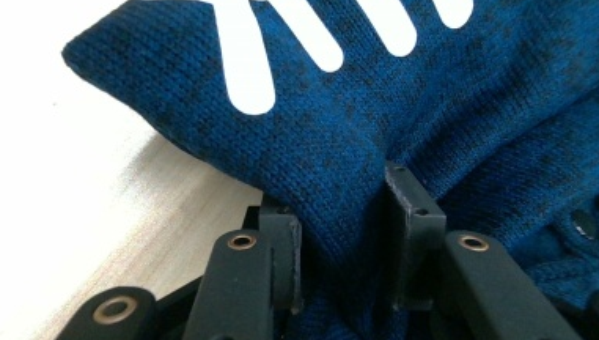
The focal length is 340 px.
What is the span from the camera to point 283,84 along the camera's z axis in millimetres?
76

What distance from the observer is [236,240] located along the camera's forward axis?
0.072 metres

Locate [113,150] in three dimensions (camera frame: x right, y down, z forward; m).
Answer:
(-0.055, -0.006, 0.102)

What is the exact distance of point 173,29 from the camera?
0.216 ft

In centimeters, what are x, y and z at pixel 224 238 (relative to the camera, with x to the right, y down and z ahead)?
(-1.6, 1.4, 7.2)

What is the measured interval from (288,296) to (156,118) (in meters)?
0.049

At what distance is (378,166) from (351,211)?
15mm

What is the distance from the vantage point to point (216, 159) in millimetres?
73

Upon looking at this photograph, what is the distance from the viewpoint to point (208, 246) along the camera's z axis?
4.11 inches

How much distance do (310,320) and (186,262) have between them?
1.60 inches

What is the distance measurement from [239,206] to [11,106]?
0.226 feet

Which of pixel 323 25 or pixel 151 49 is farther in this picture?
pixel 323 25

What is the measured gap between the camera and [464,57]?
103mm

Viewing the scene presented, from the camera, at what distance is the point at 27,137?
0.095m

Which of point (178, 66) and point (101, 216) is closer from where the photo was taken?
point (178, 66)

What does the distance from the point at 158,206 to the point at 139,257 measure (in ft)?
0.049

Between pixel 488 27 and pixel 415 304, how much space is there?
0.084 m

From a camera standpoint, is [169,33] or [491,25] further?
[491,25]

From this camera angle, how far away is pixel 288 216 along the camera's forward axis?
76mm

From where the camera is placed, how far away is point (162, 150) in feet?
0.349

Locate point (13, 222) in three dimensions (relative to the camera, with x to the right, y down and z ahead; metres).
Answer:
(-0.075, 0.014, 0.090)
